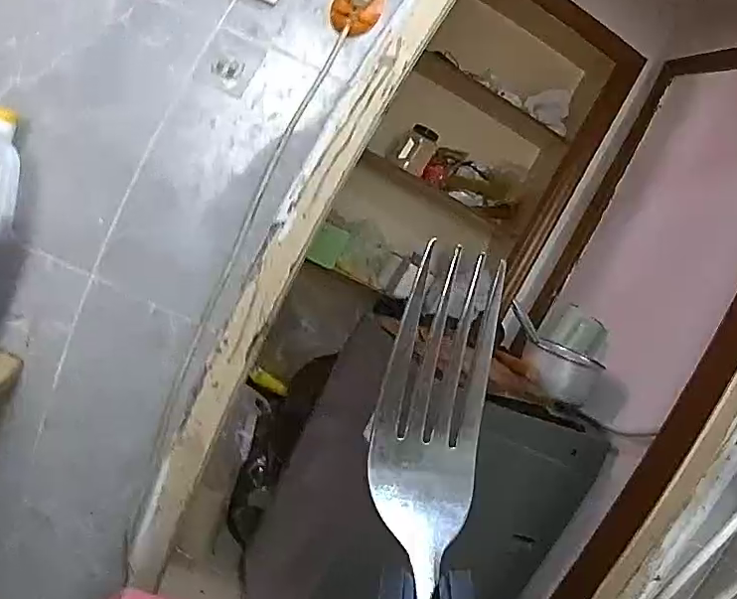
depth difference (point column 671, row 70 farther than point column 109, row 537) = 111.9 cm
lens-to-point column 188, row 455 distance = 67.9 cm
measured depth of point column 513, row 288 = 197.9 cm
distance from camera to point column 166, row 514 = 68.6 cm
